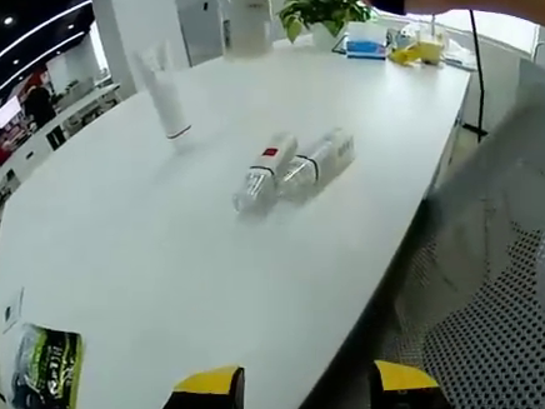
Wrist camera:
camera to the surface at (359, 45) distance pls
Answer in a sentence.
The surface at (359, 45) appears at a camera distance of 758 mm.

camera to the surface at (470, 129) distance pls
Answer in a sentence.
The surface at (470, 129) appears at a camera distance of 1688 mm.

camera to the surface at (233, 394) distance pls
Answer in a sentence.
The surface at (233, 394) appears at a camera distance of 75 mm.

